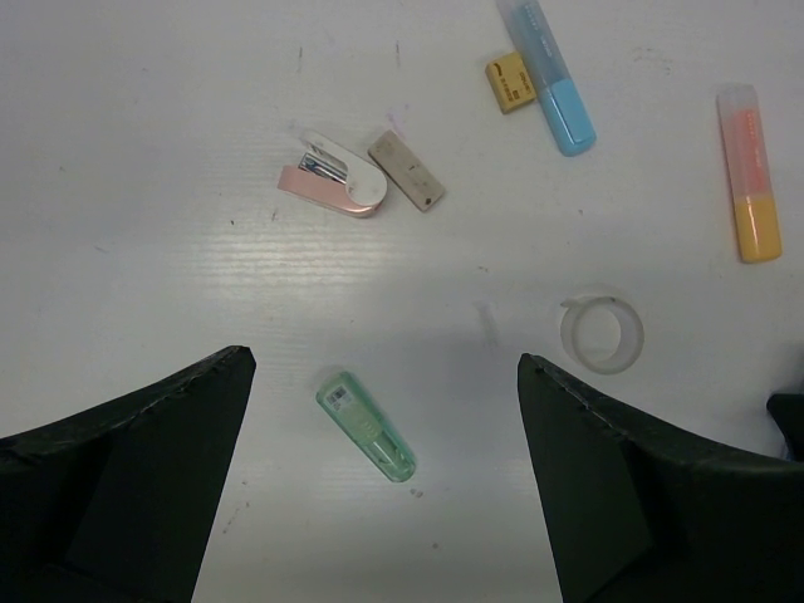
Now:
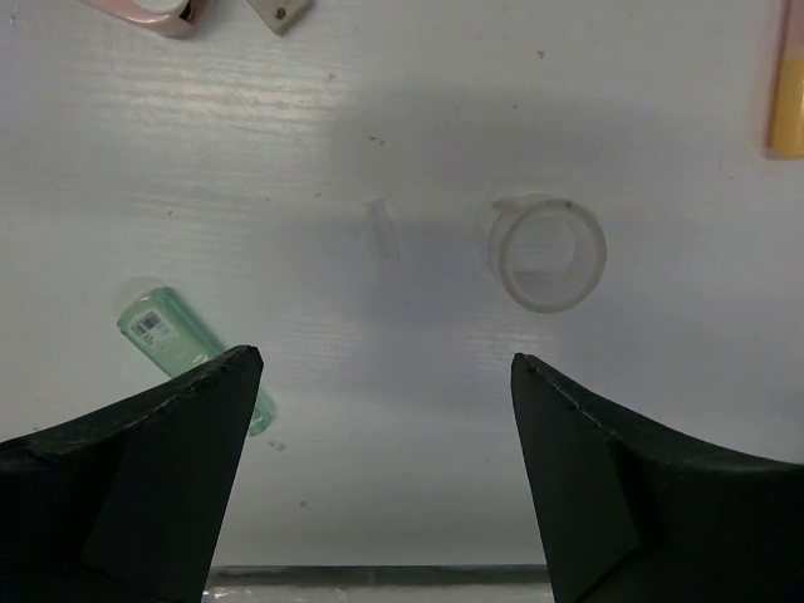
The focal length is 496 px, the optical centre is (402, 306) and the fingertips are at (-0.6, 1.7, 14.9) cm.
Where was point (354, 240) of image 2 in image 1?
[471, 333]
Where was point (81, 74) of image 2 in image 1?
[306, 241]
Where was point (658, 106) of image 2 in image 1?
[661, 235]
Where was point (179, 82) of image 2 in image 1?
[363, 242]
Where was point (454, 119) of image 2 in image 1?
[531, 253]
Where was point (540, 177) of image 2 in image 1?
[591, 284]
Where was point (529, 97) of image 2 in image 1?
[577, 236]
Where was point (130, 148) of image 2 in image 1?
[330, 283]
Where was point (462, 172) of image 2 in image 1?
[539, 285]
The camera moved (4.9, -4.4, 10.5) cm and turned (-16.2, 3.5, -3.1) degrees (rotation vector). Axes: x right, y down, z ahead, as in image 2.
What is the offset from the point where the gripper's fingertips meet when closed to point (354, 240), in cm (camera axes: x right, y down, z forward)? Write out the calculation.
In image 1: (471, 333)
Lens distortion: small
Without the rotation = (471, 333) rotated by (16.2, -3.5, 3.1) degrees = (444, 194)
Disparity in x = 444 − 354 = 90 px
Pixels from centre = 444 − 402 = 42 px
Depth = (focal length × move right − pixels from centre × move ahead) ÷ disparity = (496 × 4.9 − 42 × 10.5) ÷ 90 = (2430.4 − 441) ÷ 90 = 1989.4 ÷ 90 = 22.1 cm
Right of the camera = (x − centre x) × depth ÷ focal length = (354 − 402) × 22.1 ÷ 496 = -2.1 cm
Down from the camera = (y − centre y) × depth ÷ focal length = (240 − 306) × 22.1 ÷ 496 = -2.9 cm
From the fingertips = (right, down, depth) − fingertips = (-2.1, -2.9, 22.1) − (-0.6, 1.7, 14.9) = (-1.5, -4.6, 7.2) cm
Between the fingers? no
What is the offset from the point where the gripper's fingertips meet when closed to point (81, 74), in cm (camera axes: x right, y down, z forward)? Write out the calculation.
In image 1: (306, 241)
Lens distortion: small
Without the rotation = (306, 241) rotated by (16.2, -3.5, 3.1) degrees = (272, 80)
Disparity in x = 272 − 81 = 191 px
Pixels from centre = 272 − 402 = -130 px
Depth = (focal length × move right − pixels from centre × move ahead) ÷ disparity = (496 × 4.9 − (-130) × 10.5) ÷ 191 = (2430.4 − (-1365)) ÷ 191 = 3795.4 ÷ 191 = 19.9 cm
Right of the camera ≈ -13.1 cm
Down from the camera ≈ -9.4 cm
From the fingertips = (right, down, depth) − fingertips = (-13.1, -9.4, 19.9) − (-0.6, 1.7, 14.9) = (-12.5, -11.1, 5.0) cm
Between the fingers? no
